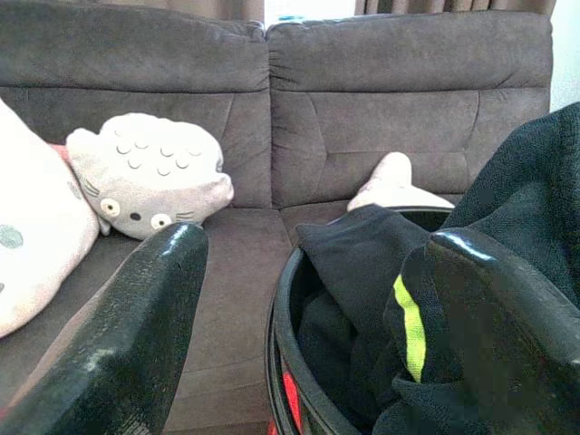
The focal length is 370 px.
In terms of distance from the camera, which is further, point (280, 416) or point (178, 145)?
point (178, 145)

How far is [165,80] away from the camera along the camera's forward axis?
0.88 m

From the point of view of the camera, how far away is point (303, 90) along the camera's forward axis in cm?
96.3

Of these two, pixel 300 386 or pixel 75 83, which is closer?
pixel 300 386

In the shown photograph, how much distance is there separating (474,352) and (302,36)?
1013 millimetres

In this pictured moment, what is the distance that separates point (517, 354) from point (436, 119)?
1033mm

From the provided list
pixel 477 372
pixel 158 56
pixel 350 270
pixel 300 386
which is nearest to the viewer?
pixel 477 372

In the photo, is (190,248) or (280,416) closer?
(190,248)

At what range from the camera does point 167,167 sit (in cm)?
69.6

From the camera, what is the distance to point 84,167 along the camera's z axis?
67.2 centimetres

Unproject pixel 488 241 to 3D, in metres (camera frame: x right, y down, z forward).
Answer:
(0.045, 0.005, 0.086)

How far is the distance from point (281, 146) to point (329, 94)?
7.53 inches

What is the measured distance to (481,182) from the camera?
166 mm

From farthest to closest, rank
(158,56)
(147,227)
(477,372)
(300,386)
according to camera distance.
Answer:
1. (158,56)
2. (147,227)
3. (300,386)
4. (477,372)

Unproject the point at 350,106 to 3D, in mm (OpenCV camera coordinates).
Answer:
(144, -294, 968)

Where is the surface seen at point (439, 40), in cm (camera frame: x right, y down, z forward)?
(38.9, -48.1, 98.8)

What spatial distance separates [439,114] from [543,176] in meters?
0.94

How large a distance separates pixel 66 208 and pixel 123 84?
388 mm

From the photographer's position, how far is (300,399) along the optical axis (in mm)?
197

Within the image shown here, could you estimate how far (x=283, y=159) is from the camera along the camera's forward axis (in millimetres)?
943

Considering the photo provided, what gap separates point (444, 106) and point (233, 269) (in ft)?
2.41

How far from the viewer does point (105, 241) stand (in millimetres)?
726

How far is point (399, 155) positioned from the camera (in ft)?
3.11
